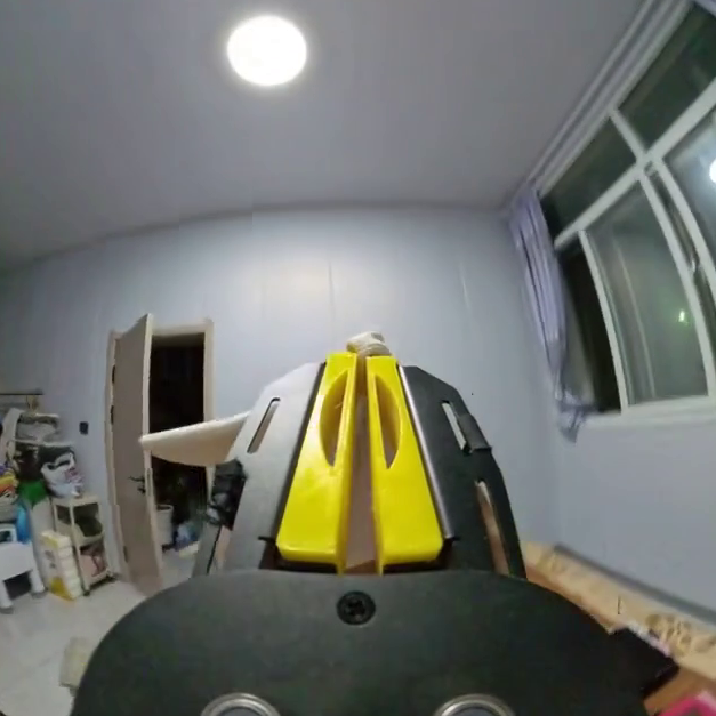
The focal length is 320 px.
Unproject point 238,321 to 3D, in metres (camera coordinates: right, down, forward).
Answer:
(-1.132, -0.348, 2.887)

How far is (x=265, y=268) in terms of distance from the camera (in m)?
3.044

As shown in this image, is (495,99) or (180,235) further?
(180,235)

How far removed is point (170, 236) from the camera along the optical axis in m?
3.134

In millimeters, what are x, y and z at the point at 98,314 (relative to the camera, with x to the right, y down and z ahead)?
(-2880, -497, 2861)

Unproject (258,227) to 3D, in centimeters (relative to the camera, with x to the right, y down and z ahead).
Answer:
(-106.5, -139.2, 317.6)

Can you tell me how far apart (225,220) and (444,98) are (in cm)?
251.6

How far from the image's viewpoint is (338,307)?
9.690 feet

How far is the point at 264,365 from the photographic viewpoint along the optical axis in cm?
278.3

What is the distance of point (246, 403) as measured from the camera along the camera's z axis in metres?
2.637

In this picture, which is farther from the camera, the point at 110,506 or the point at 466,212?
the point at 466,212

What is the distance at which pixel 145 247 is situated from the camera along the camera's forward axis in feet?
10.167

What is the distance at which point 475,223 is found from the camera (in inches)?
130.69

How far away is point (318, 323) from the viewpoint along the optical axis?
2.902 meters

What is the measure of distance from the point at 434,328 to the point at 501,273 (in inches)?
41.52

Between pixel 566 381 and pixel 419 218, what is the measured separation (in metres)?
2.273

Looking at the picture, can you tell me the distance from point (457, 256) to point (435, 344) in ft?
3.414

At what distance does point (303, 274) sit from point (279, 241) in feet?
1.611

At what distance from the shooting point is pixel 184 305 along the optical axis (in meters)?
2.926

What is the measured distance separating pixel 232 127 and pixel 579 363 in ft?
12.212
